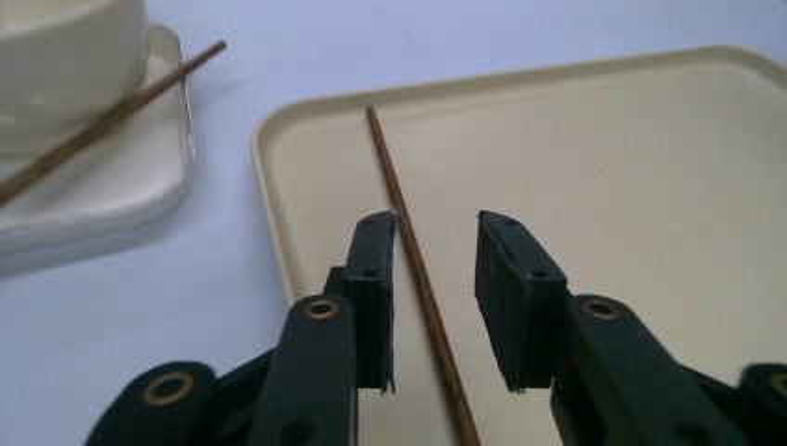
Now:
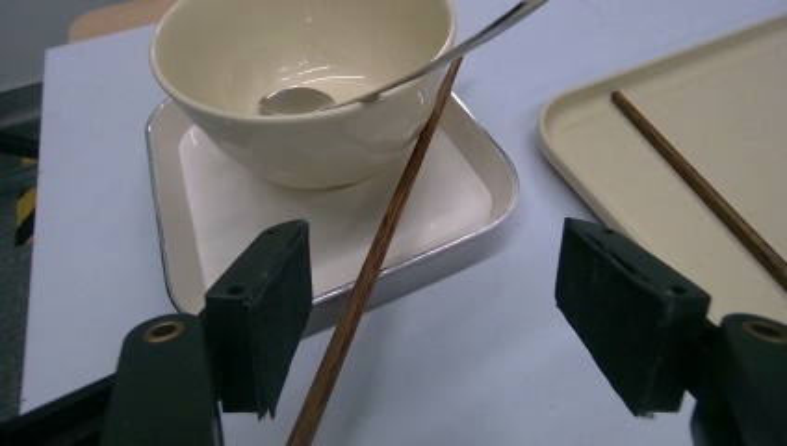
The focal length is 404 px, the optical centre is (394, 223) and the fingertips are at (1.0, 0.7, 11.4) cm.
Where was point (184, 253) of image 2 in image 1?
out of view
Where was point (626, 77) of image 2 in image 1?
[385, 94]
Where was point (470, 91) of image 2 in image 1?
[229, 90]
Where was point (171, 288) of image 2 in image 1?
out of view
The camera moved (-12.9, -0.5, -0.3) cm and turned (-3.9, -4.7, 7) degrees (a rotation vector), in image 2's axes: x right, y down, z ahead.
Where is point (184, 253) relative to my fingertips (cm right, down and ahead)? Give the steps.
Same point in image 1: out of view, so can't triangulate
Depth by eye ≈ 17.1 cm
Right of the camera = (x - centre x) · depth / focal length = (184 - 394) · 17.1 / 404 = -8.9 cm
Down from the camera = (y - centre y) · depth / focal length = (253 - 223) · 17.1 / 404 = 1.3 cm
From the fingertips = (right, down, depth) - fingertips = (-8.9, 1.3, 17.1) - (1.0, 0.7, 11.4) = (-9.9, 0.6, 5.7) cm
Is that point where the fingertips would close? no
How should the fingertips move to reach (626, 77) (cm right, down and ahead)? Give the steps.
Same point in image 1: (385, 94)
Lens distortion: small
Without the rotation = (385, 94) rotated by (3.9, 4.7, -7) degrees = (401, 63)
Shift in x = 401 - 626 = -225 px
Pixels from centre = 401 - 394 = 7 px
Depth = (focal length · move right - pixels from centre · move ahead) / shift = (404 · (-12.9) - 7 · (-0.3)) / (-225) = (-5211.6 - (-2.1)) / (-225) = -5209.5 / (-225) = 23.2 cm
Right of the camera ≈ 13.5 cm
Down from the camera ≈ -8.5 cm
From the fingertips = (right, down, depth) - fingertips = (13.5, -8.5, 23.2) - (1.0, 0.7, 11.4) = (12.5, -9.2, 11.8) cm
Is that point where the fingertips would close? no
